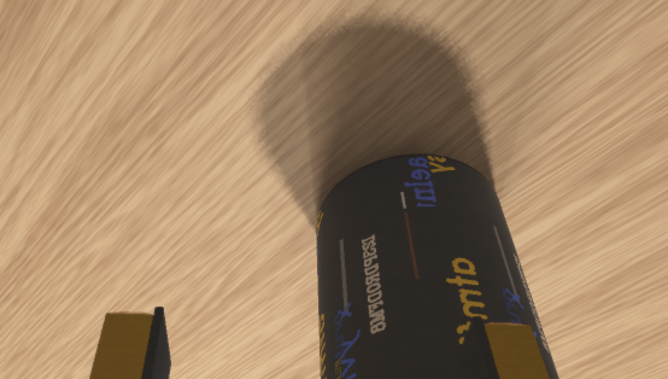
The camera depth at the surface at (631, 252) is 25.5 cm.
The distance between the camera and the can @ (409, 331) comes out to 16.0 cm.
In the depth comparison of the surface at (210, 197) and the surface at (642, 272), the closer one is the surface at (210, 197).
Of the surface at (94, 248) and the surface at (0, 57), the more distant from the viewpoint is the surface at (94, 248).
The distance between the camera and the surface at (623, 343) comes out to 29.6 cm.
